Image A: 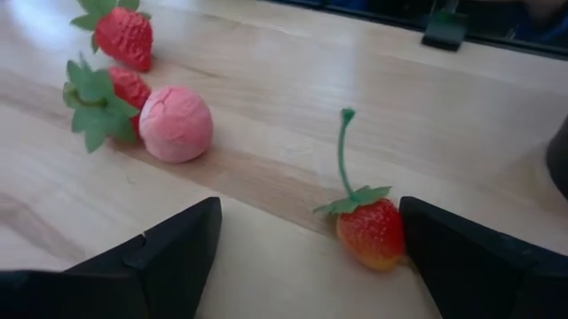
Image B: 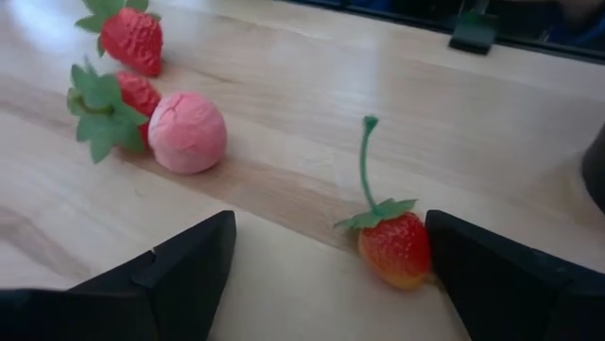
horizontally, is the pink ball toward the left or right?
Left

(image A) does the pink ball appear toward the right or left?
Left

